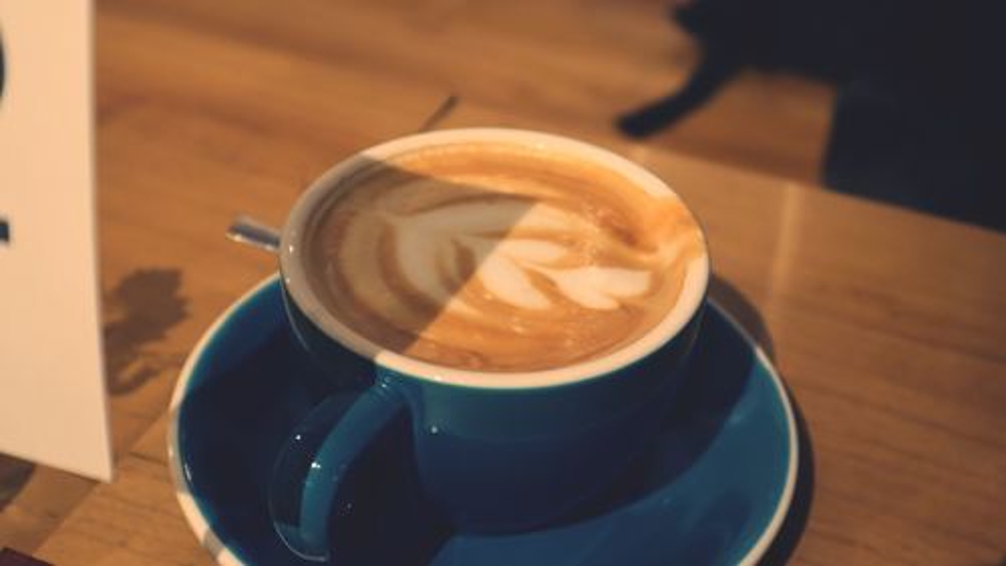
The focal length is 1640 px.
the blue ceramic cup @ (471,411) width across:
91 millimetres
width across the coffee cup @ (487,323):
100 millimetres
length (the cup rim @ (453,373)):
102 millimetres
